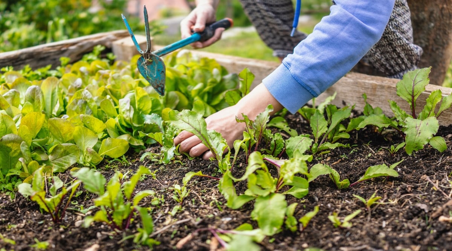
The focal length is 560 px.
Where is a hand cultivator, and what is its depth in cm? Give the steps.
Position in the image: (153, 57)
Opposite edges: (138, 67), (228, 18)
Span in the image = √((228 - 138)² + (67 - 18)²) = 102 px
Physical span ≈ 23.1 cm
Distance = focal length · physical span / span in the image = 560 · 23.1 / 102 = 126.8 cm
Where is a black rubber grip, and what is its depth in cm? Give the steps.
Position in the image: (214, 27)
Opposite edges: (199, 38), (231, 19)
Span in the image = √((231 - 199)² + (38 - 19)²) = 37 px
Physical span ≈ 9.5 cm
Distance = focal length · physical span / span in the image = 560 · 9.5 / 37 = 143.8 cm
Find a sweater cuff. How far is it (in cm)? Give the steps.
Position in the image: (287, 89)
Opposite edges: (270, 73), (304, 104)
Span in the image = √((304 - 270)² + (104 - 73)²) = 46 px
Physical span ≈ 9.2 cm
Distance = focal length · physical span / span in the image = 560 · 9.2 / 46 = 112.0 cm
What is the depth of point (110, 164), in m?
1.158
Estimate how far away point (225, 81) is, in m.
1.378
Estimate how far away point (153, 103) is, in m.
1.269
